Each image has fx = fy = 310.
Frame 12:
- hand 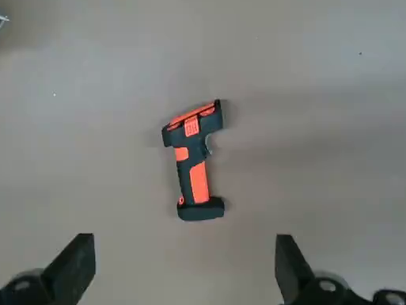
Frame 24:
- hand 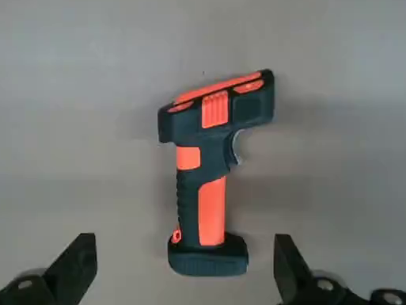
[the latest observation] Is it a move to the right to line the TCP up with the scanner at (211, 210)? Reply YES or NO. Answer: YES
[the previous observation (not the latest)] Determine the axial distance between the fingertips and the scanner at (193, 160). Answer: Close to 34 cm.
